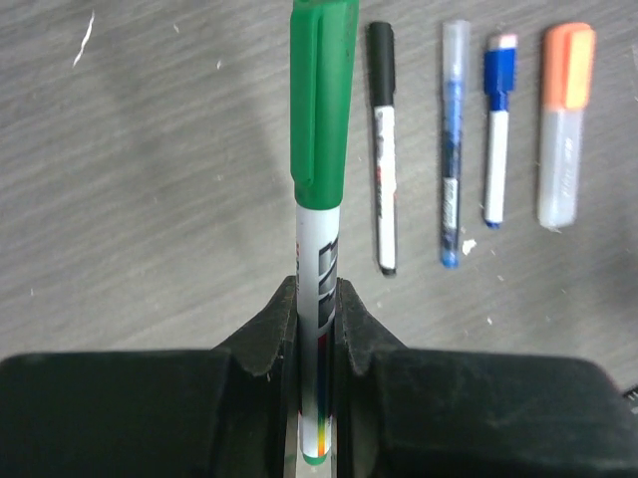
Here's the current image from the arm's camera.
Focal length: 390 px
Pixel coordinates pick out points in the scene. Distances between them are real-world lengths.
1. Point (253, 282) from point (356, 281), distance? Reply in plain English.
~64 mm
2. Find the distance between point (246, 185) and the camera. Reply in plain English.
Depth: 215 mm.
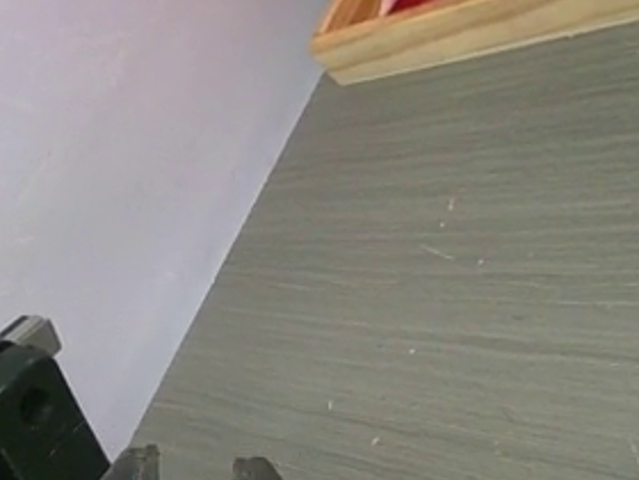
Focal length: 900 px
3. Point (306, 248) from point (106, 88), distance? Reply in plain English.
~238 mm
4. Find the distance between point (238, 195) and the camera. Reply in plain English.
Depth: 896 mm.
